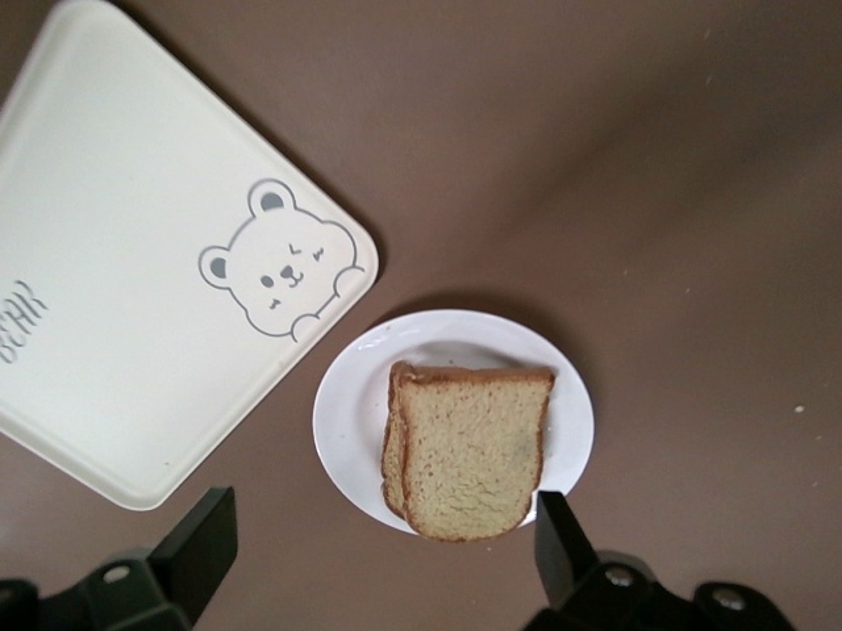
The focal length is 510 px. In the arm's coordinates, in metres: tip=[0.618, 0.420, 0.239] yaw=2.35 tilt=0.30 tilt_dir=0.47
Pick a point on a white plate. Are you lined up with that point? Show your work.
White plate: at (457, 338)
Spot straight below the gripper: (436, 271)
Gap right in the picture: about 0.018 m
Gap up in the picture: about -0.047 m
Picture right, in the arm's axes = (cos(yaw), sin(yaw)) = (cos(2.35), sin(2.35)) = (-0.703, 0.711)
Picture up, in the arm's axes = (-sin(yaw), cos(yaw)) = (-0.711, -0.703)
Move = gap right * picture right + gap up * picture up = 0.018 * (-0.703, 0.711) + (-0.047) * (-0.711, -0.703) = (0.021, 0.046) m
Target = tip + move = (0.618, 0.420) + (0.021, 0.046) = (0.639, 0.466) m
Length of the move = sqrt(0.021^2 + 0.046^2) = 0.051 m
Lined up (within 0.02 m)? 0.051 >= 0.02, so no
